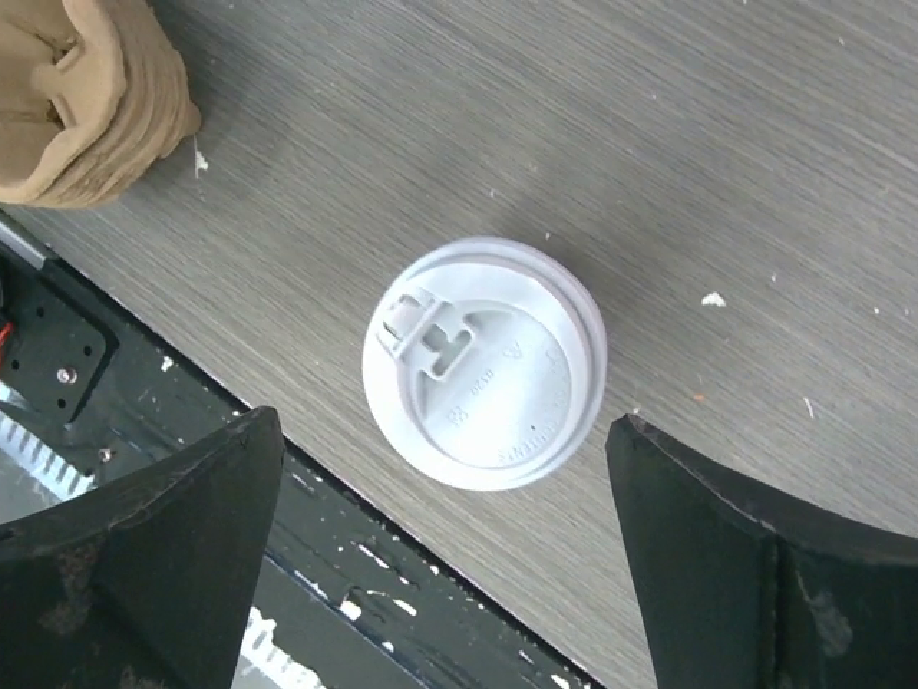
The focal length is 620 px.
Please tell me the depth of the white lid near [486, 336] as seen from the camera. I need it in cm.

21.3cm.

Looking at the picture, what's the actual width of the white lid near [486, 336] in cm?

8.6cm.

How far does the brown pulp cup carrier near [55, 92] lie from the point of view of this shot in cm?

31.6cm.

